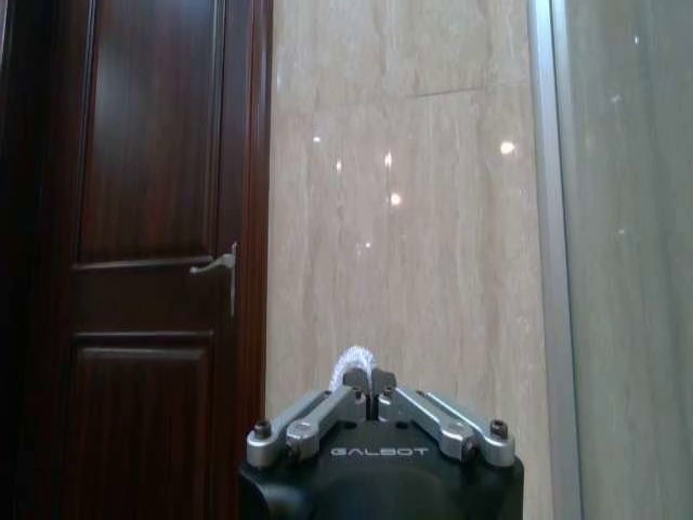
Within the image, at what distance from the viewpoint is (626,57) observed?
60.0cm

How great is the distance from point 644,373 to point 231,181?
0.892 meters

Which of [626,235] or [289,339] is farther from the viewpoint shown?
[289,339]

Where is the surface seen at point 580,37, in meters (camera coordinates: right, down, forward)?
(0.410, -0.306, 0.620)

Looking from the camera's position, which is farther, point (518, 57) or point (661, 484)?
point (518, 57)

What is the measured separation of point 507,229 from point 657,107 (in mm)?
274

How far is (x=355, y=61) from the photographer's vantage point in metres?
0.749

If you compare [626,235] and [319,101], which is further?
[319,101]

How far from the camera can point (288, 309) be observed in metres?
0.724

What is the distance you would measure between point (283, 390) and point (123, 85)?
0.845 metres

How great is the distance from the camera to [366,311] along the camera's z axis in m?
0.687

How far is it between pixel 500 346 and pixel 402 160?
31.9 centimetres

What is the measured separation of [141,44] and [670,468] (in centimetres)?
139.5

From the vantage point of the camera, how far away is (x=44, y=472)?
95.4cm

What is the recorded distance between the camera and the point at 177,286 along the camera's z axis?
0.913m

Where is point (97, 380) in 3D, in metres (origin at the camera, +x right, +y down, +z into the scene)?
(-0.674, 0.227, 0.945)

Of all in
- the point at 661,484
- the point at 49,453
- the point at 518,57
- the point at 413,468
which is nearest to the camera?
the point at 413,468

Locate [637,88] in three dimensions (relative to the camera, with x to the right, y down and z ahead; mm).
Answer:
(485, -227, 591)

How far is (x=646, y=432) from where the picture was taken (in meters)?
0.541

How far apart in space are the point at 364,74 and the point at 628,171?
0.496 meters

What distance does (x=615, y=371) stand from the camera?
1.830 feet

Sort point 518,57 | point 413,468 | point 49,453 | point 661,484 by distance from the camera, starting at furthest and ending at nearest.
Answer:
point 49,453, point 518,57, point 661,484, point 413,468

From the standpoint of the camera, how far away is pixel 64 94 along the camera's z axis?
3.504ft
